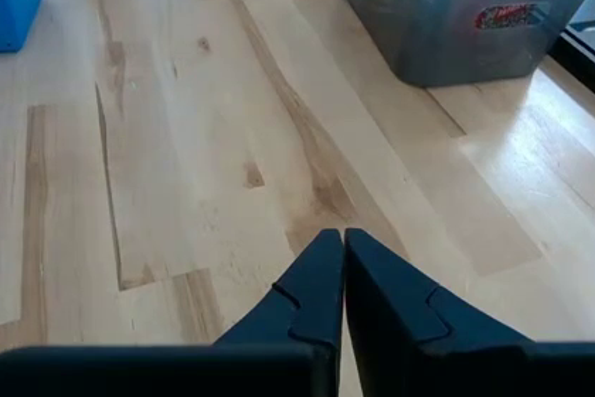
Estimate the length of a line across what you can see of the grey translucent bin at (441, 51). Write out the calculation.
Physical span ≈ 18.2 cm
Opposite edges: (349, 3), (578, 5)
Span in pixels = sqrt((578 - 349)^2 + (5 - 3)^2) = 229 px
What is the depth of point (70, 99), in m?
0.313
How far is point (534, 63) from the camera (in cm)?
35.5
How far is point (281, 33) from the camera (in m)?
0.385
